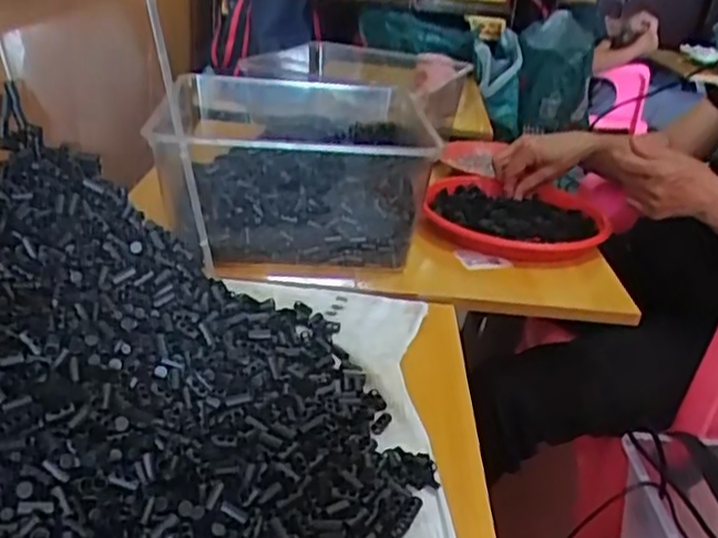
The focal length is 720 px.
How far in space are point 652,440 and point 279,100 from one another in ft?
2.539

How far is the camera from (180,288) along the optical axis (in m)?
0.572

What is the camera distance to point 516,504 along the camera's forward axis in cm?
84.8

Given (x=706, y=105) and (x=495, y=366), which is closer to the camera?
(x=495, y=366)

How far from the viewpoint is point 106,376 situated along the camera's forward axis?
48.4 centimetres

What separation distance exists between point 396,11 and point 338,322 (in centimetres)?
171.0

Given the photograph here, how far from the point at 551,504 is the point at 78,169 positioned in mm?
651

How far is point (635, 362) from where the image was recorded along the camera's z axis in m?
0.968

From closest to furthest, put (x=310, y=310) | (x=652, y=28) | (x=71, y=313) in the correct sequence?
1. (x=71, y=313)
2. (x=310, y=310)
3. (x=652, y=28)

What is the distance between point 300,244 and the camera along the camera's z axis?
30.08 inches

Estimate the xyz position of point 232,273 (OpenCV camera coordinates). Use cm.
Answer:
(-13.2, 0.5, 75.1)

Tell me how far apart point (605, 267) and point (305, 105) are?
0.651 m

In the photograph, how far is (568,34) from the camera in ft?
7.062

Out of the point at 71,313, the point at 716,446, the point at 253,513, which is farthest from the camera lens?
the point at 716,446

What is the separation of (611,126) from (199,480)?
86.08 inches

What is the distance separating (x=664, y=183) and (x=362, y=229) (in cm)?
37.2

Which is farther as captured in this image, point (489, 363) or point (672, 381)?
point (672, 381)

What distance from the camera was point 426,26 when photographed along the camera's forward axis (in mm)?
2147

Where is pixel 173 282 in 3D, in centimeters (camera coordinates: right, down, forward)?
(-14.7, 1.1, 57.2)

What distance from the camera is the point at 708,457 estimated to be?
30.81 inches

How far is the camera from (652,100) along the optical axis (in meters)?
2.386

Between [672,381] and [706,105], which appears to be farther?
[706,105]

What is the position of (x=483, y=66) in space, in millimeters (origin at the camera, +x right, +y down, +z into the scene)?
(307, -498, 1778)
